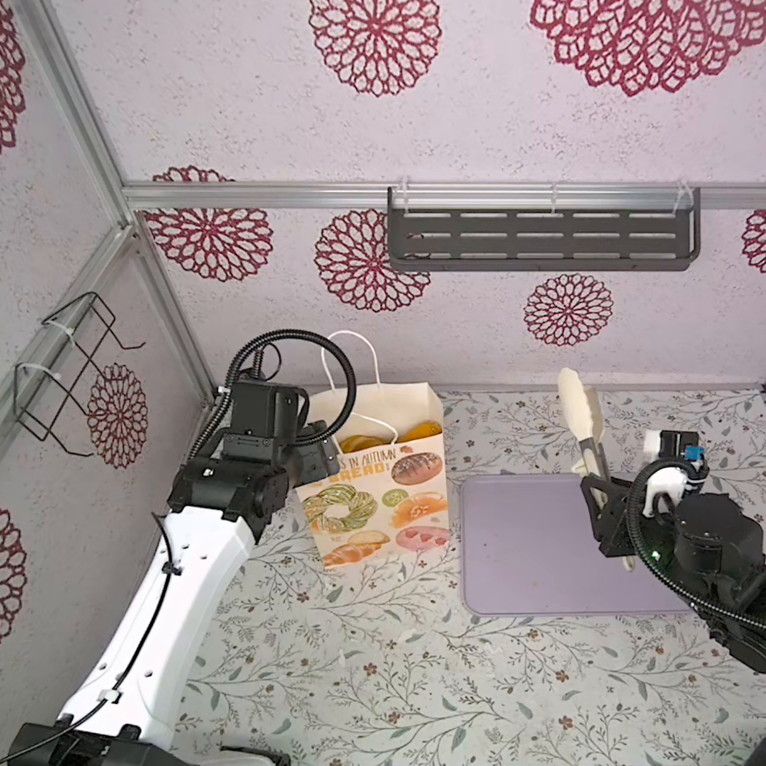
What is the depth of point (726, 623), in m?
0.522
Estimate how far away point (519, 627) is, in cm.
91.7
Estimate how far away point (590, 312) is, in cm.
115.2
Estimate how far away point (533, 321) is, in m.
1.172
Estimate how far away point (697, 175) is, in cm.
94.0
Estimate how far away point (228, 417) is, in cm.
57.7
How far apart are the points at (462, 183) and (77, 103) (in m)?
0.545
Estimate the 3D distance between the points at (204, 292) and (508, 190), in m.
0.586
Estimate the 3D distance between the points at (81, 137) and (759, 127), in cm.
98.4
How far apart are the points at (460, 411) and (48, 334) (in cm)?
68.8
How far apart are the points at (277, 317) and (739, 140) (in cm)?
83.8
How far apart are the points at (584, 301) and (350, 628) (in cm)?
71.6
